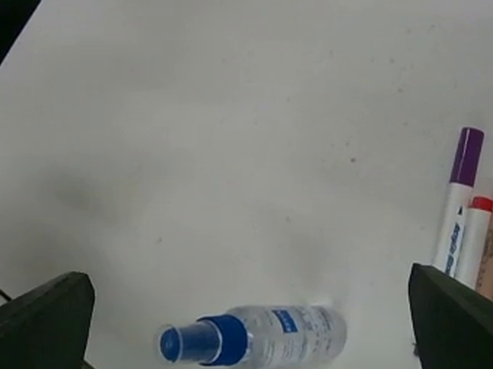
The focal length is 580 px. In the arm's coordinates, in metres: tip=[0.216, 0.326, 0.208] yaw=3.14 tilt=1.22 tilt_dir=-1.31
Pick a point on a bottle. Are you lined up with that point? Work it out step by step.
Bottle: pixel (255, 337)
Going straight down, the gripper lands at: (469, 317)
Offset right in the picture: about -0.073 m
Offset up in the picture: about -0.009 m
Picture right, in the arm's axes = (cos(yaw), sin(yaw)) = (cos(3.14), sin(3.14)) = (-1.000, 0.002)
Picture up, in the arm's axes = (-sin(yaw), cos(yaw)) = (-0.002, -1.000)
Move = offset right * picture right + offset up * picture up = -0.073 * (-1.000, 0.002) + (-0.009) * (-0.002, -1.000) = (0.073, 0.009) m
Target = tip + move = (0.216, 0.326) + (0.073, 0.009) = (0.289, 0.335) m
Length of the move = sqrt(0.073^2 + 0.009^2) = 0.074 m
Lined up (within 0.02 m)? 0.074 >= 0.02, so no
